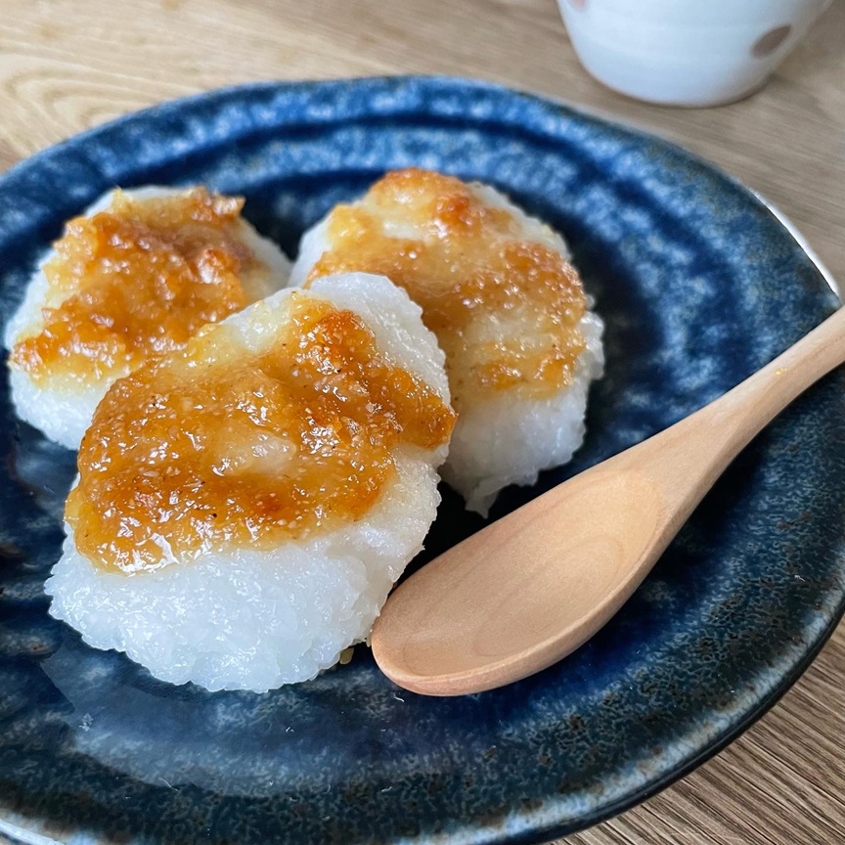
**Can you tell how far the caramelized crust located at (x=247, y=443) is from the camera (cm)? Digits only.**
15.9

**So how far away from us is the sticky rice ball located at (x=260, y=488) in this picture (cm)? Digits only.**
15.6

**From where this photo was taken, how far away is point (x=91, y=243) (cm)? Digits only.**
19.4

